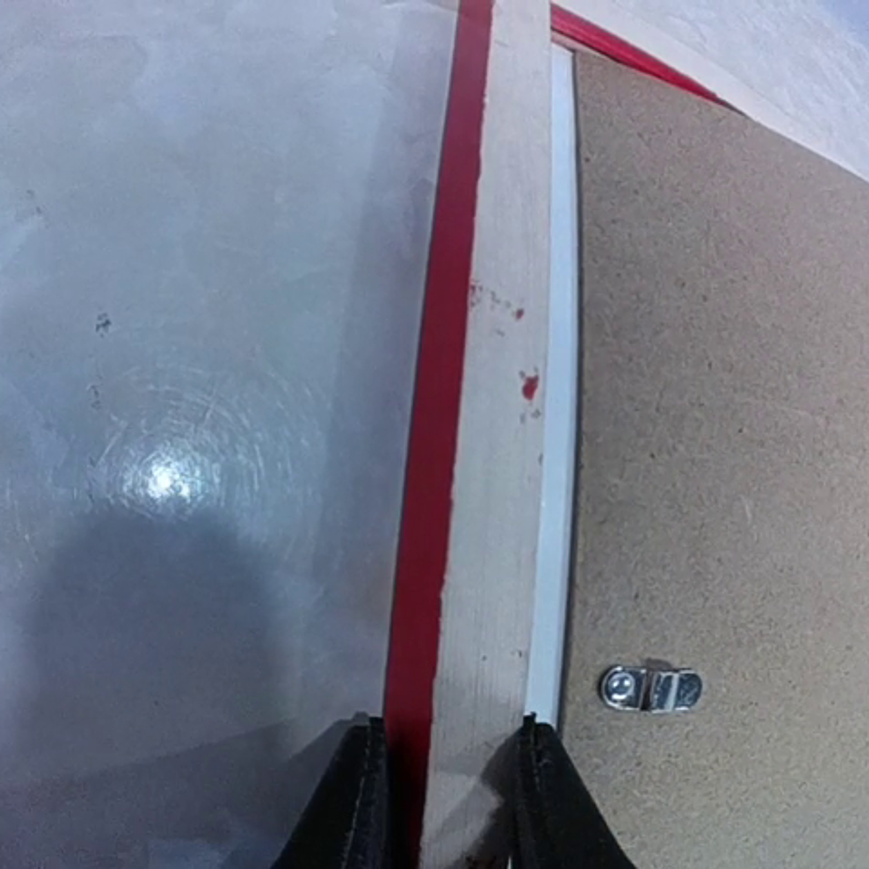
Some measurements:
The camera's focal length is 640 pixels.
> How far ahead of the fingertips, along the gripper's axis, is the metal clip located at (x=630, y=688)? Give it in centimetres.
1.5 cm
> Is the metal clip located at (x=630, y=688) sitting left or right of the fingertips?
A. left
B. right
B
